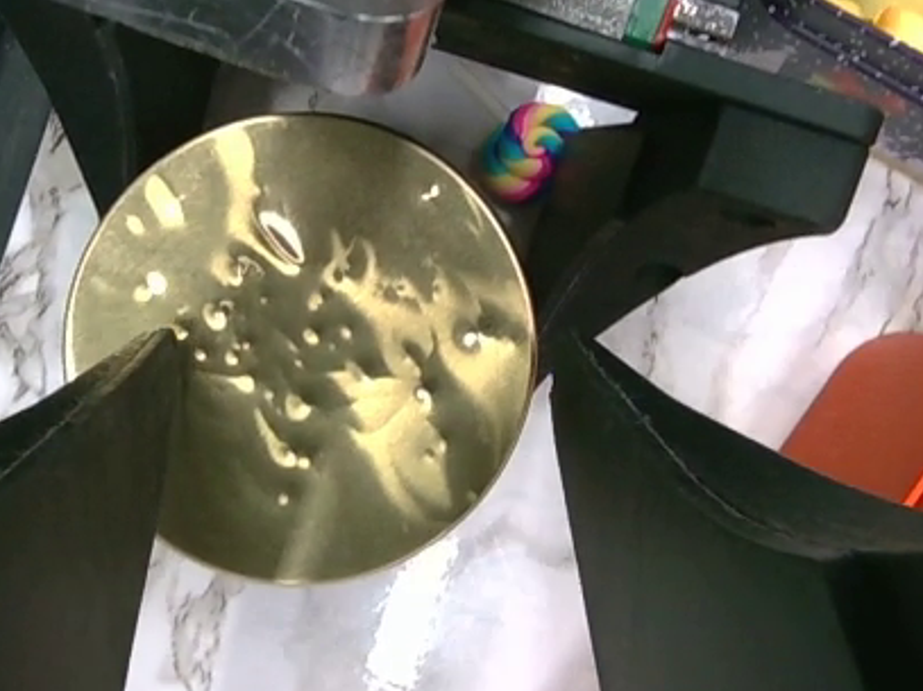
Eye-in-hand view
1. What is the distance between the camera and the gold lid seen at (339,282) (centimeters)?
15 centimetres
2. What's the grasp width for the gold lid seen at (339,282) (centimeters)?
6 centimetres
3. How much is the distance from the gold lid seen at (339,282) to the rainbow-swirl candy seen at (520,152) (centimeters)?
8 centimetres
